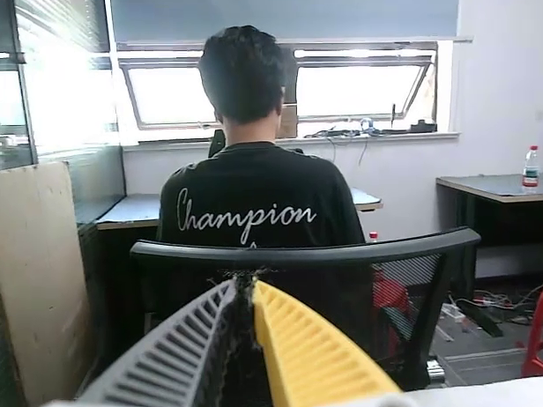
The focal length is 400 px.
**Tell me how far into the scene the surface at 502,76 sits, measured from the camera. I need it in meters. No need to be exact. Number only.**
2.3

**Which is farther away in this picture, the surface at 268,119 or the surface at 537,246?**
surface at 537,246

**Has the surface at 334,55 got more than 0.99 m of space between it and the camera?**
Yep

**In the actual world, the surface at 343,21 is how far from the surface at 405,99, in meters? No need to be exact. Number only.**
0.6

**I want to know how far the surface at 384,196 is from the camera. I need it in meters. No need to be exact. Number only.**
2.4

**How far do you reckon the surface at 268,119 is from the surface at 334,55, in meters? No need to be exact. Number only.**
1.7

